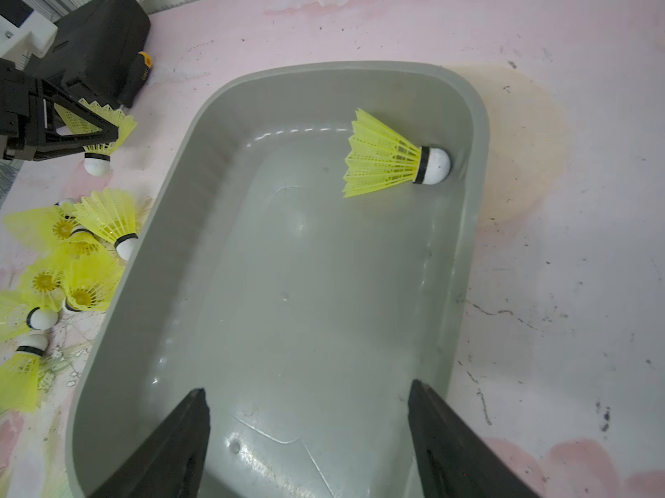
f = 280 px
Would you say the neon-yellow plastic shuttlecock at pixel column 103, row 211 is left or right of the gripper?
a. right
b. left
b. left
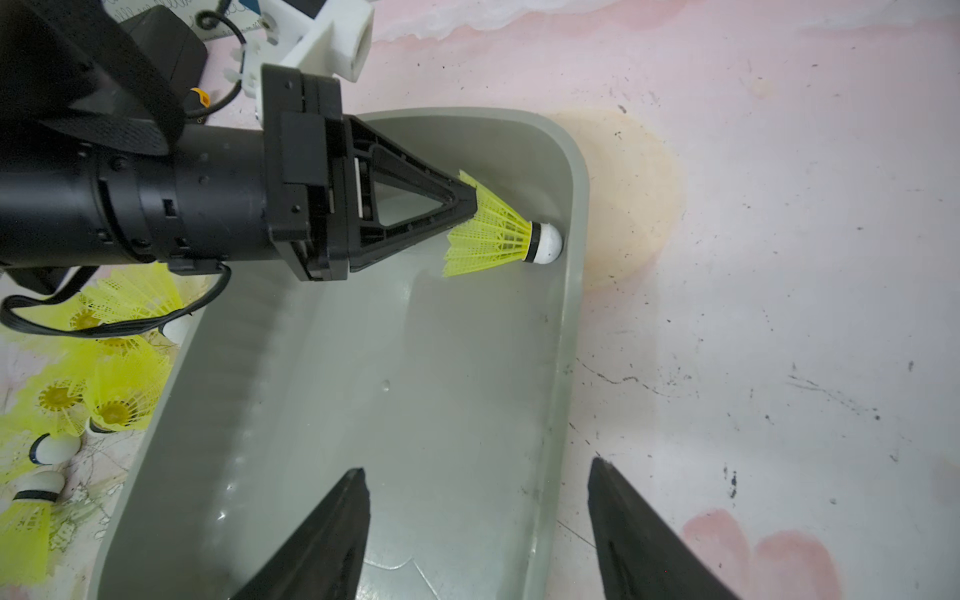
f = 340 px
Would you say the neon-yellow shuttlecock at pixel column 125, row 388 is left or right of the gripper?
a. left
b. right
a. left
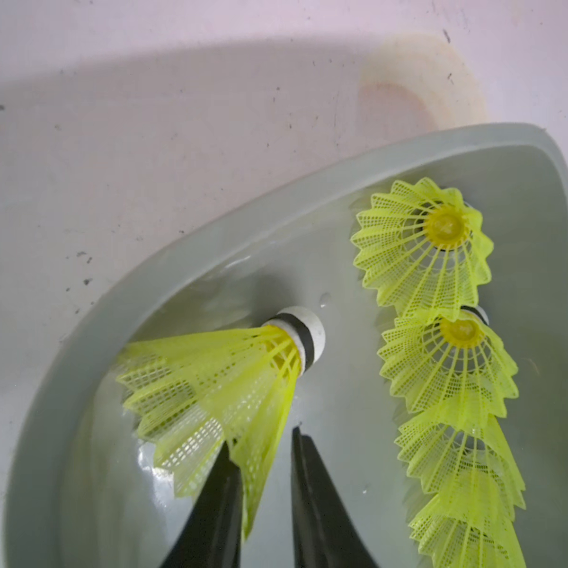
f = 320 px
Would you say the neon-yellow shuttlecock at pixel column 421, row 241 is left or right of the gripper?
a. right
b. left
a. right
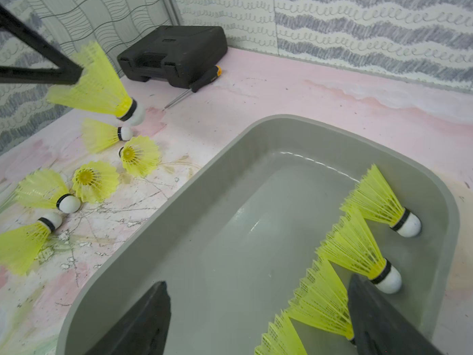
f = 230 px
Would you say the near-end shuttlecock at pixel column 41, row 191 is left or right of the gripper?
a. right
b. left
b. left
